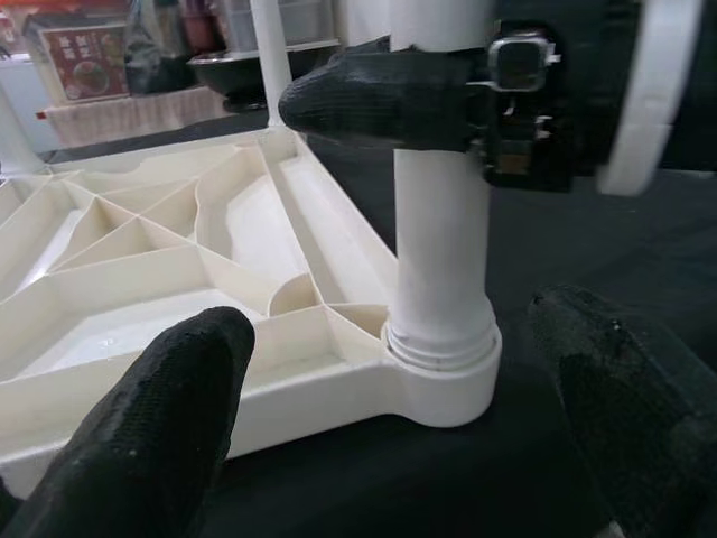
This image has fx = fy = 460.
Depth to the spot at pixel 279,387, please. 199 mm
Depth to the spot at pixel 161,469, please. 61 mm
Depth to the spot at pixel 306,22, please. 1011 mm
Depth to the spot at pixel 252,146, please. 550 mm
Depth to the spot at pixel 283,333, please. 223 mm
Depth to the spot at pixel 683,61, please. 102 mm
